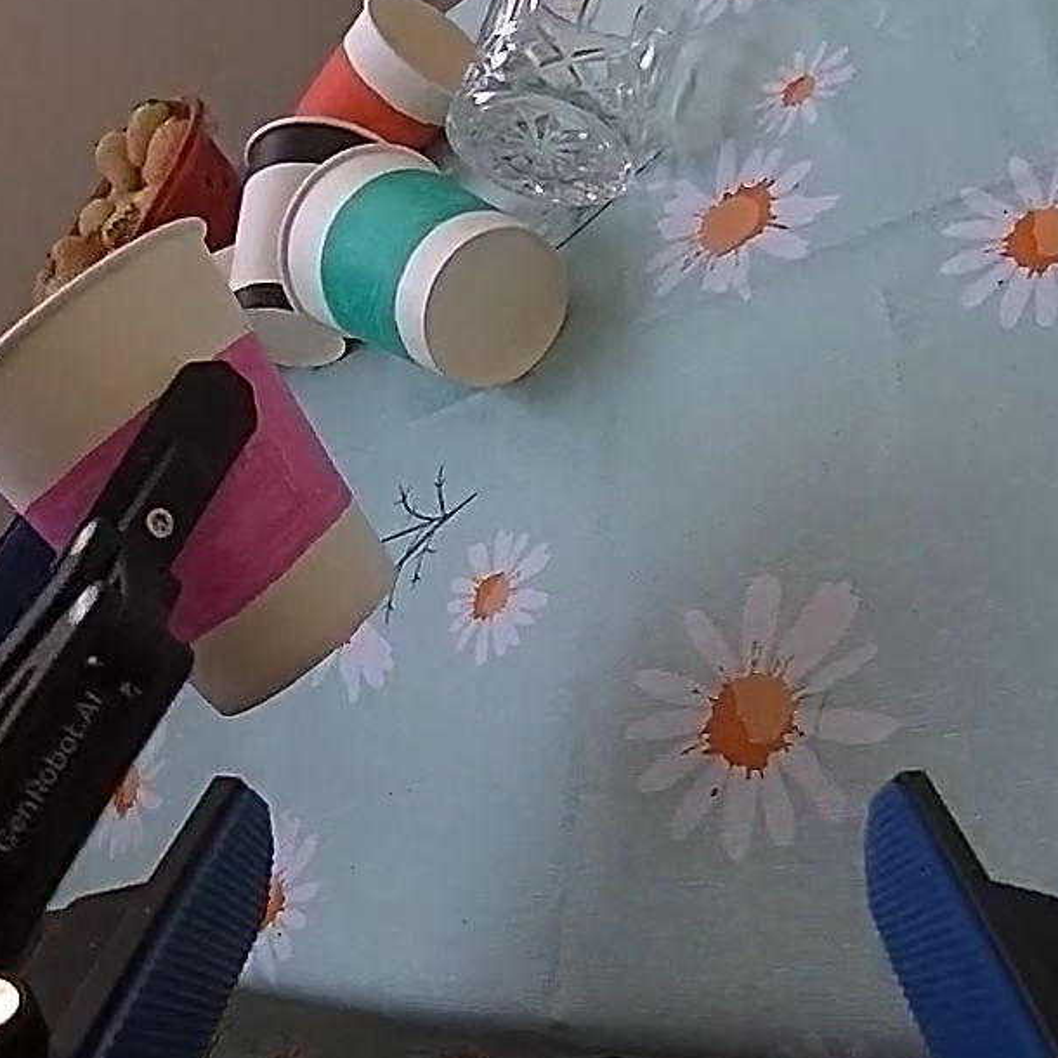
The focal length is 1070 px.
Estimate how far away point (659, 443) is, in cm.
29.4
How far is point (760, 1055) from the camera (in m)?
0.202
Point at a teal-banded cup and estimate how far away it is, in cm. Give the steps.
Location: (394, 250)
Edge pixels: (384, 347), (464, 187)
Size in pixels = √((464 − 384)² + (347 − 187)²) = 179 px
Actual size ≈ 5.8 cm
Distance = focal length × actual size ÷ size in pixels = 1070 × 5.8 ÷ 179 = 34.7 cm
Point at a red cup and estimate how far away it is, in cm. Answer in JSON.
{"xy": [403, 54], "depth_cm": 42.4}
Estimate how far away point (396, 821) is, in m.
0.302
